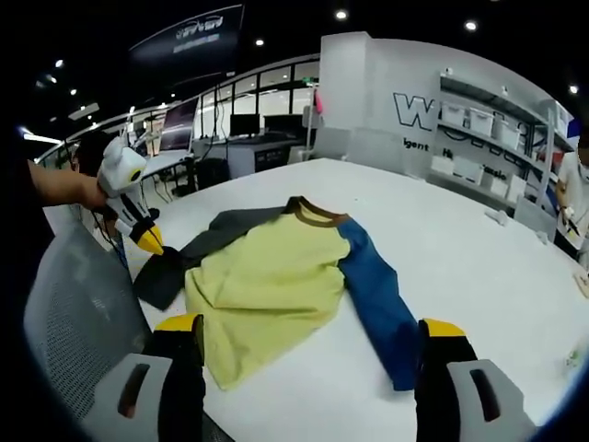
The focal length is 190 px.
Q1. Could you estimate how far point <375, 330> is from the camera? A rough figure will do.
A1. Approximately 21 cm.

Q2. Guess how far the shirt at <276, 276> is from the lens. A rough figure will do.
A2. That's 28 cm.

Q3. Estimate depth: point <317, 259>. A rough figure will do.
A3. Roughly 30 cm from the viewpoint.

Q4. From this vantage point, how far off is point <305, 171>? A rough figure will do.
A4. 86 cm from the camera.

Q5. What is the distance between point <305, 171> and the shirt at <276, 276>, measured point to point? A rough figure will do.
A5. Roughly 67 cm in a straight line.

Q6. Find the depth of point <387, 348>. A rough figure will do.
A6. 18 cm, roughly.

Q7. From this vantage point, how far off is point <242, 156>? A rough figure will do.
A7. Point <242, 156> sits about 220 cm away.

